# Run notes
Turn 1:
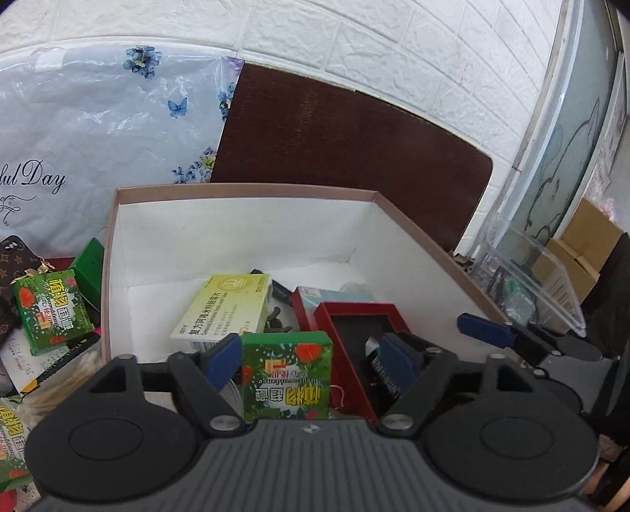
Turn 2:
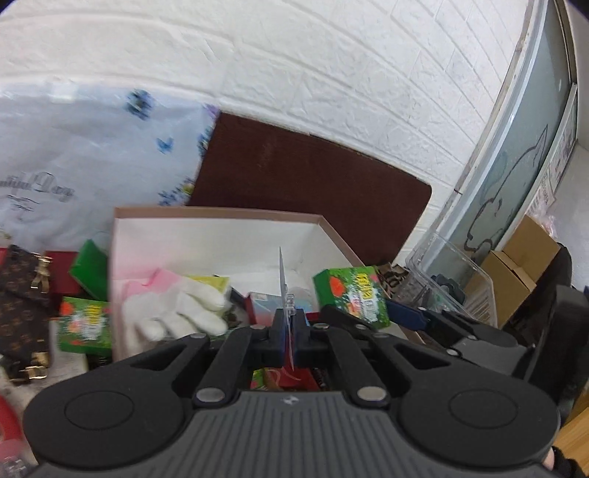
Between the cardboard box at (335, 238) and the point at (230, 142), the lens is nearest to the point at (230, 142).
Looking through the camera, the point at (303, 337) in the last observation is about 4 in away.
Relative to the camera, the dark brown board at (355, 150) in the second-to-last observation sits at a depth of 13 in.
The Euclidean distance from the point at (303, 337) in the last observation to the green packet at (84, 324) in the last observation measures 10 in.
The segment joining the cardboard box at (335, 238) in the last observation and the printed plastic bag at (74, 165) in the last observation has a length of 14 in.
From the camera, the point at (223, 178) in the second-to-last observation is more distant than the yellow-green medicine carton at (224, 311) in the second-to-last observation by 2 in.
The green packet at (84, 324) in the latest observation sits 8 in from the camera.
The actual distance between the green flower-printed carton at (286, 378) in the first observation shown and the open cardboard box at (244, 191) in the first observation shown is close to 7 in.
